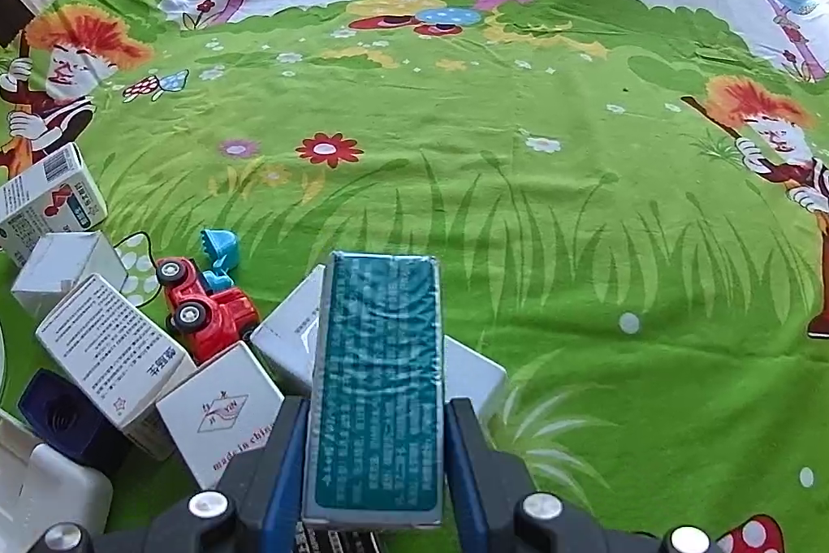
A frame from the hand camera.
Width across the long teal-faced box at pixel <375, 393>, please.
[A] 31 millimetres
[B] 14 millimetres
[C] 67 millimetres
A

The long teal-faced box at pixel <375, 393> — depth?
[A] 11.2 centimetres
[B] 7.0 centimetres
A

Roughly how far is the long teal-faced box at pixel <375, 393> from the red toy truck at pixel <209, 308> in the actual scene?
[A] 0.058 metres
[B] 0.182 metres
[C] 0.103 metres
C

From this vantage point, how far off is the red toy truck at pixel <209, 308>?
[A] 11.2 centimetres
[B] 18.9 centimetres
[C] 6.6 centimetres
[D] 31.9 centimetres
B

